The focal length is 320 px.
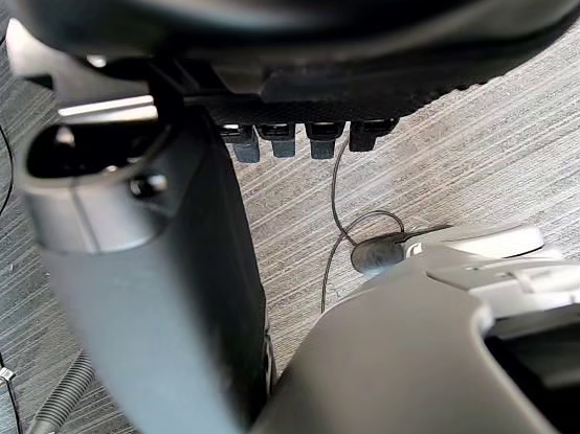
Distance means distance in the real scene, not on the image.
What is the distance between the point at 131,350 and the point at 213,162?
0.107ft

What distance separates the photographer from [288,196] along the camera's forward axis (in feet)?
2.147

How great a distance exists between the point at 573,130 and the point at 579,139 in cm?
1.8

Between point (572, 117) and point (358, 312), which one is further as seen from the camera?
point (572, 117)

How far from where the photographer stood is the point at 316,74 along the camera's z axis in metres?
0.050

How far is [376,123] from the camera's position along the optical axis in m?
0.108

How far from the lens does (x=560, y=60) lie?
0.506 meters

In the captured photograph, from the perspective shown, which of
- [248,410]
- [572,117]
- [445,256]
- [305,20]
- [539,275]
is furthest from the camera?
[572,117]

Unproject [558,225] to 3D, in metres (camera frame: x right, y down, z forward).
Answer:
(0.449, 0.014, 0.514)

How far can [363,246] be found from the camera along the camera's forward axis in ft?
1.988

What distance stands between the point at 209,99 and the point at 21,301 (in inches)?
43.96

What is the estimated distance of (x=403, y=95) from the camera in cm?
6.8

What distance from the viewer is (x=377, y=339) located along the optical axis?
69 mm

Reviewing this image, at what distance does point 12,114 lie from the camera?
874 mm

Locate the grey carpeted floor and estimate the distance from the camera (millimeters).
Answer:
(544,136), 516 millimeters

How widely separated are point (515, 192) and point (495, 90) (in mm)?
181

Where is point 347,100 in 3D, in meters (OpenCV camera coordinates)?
(0.015, -0.031, 0.084)

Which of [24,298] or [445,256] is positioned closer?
[445,256]
